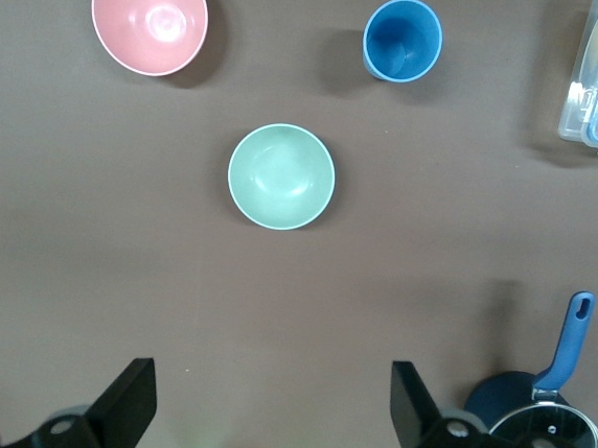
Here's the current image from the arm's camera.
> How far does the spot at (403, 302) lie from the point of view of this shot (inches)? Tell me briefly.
The camera is 23.9 inches from the spot at (403, 302).
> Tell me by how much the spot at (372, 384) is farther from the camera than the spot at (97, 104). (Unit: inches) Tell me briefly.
3.7 inches farther.
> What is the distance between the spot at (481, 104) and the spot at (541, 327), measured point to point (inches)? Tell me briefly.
They're about 13.8 inches apart.
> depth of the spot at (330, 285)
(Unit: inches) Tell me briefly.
Its depth is about 23.7 inches.
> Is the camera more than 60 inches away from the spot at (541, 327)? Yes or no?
No
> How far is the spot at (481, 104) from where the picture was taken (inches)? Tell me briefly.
21.0 inches from the camera.
